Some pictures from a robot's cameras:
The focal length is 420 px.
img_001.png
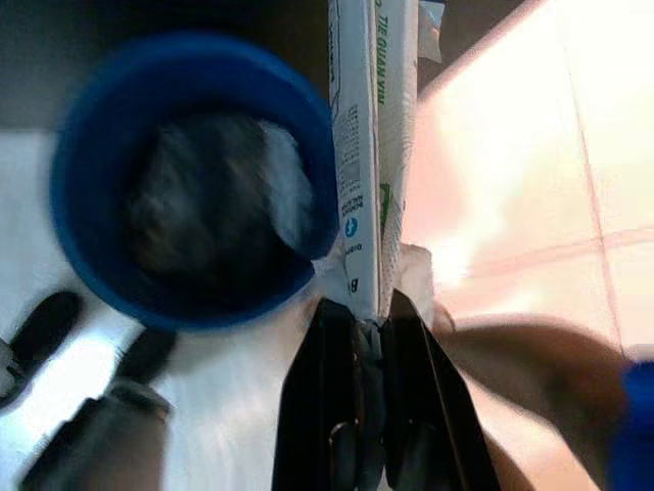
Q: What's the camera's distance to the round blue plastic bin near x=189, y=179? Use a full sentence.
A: In camera coordinates, the round blue plastic bin near x=189, y=179 has a depth of 53.0 centimetres.
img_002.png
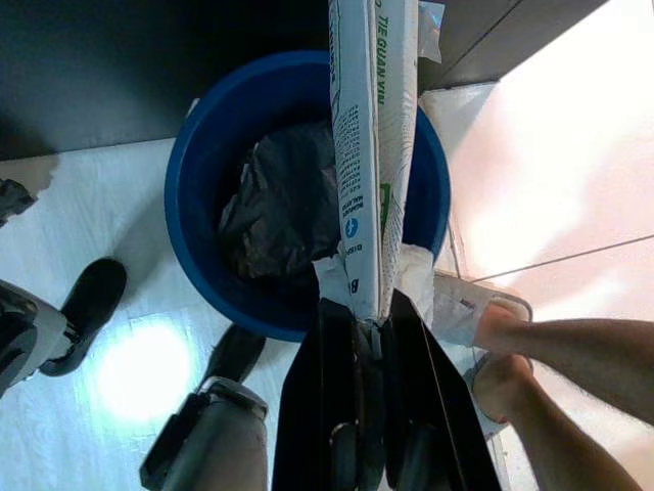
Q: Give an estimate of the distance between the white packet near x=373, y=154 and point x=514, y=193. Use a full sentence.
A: Going straight from the white packet near x=373, y=154 to point x=514, y=193 covers 75.7 centimetres.
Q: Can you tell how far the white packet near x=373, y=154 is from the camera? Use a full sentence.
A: The scene depth at the white packet near x=373, y=154 is 9.6 centimetres.
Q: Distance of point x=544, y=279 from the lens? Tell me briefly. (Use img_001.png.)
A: The picture puts point x=544, y=279 at a depth of 84.7 centimetres.
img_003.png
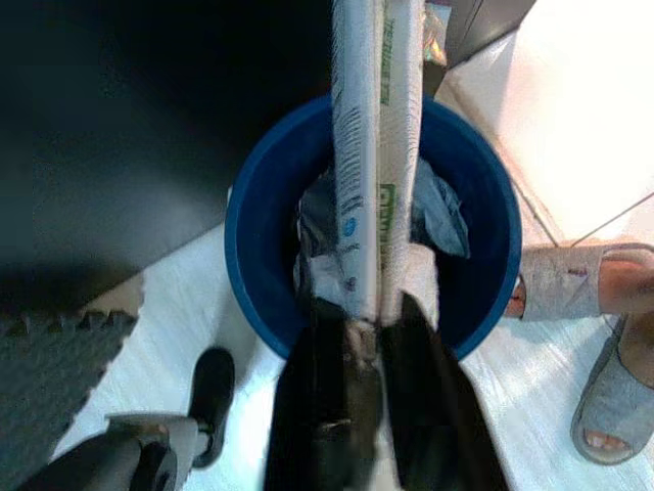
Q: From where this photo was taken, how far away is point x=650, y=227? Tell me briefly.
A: The z-distance from the camera to point x=650, y=227 is 66.5 centimetres.
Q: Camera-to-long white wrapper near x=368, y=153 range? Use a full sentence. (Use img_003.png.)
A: From where the picture was taken, the long white wrapper near x=368, y=153 is about 8.5 centimetres away.
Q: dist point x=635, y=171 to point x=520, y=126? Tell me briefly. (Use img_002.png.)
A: The distance of point x=635, y=171 from point x=520, y=126 is about 26.1 centimetres.
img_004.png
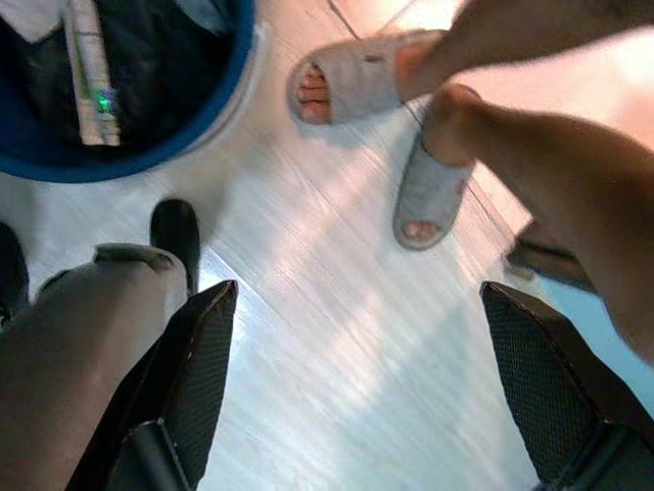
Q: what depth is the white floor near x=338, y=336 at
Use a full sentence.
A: Relative to the camera, the white floor near x=338, y=336 sits at a depth of 68.7 centimetres.
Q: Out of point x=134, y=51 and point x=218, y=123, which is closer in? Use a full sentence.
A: The nearer to the camera, of point x=134, y=51 and point x=218, y=123, is point x=218, y=123.
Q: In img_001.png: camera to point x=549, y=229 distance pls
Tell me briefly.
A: The camera is separated from point x=549, y=229 by 86.3 centimetres.
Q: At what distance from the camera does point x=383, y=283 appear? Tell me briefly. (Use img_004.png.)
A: Point x=383, y=283 has a depth from the camera of 68.3 centimetres.
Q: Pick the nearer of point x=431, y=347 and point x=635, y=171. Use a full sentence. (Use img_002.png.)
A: Of point x=431, y=347 and point x=635, y=171, the camera is closer to point x=431, y=347.
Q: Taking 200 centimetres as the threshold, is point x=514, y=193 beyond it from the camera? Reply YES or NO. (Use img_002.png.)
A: NO
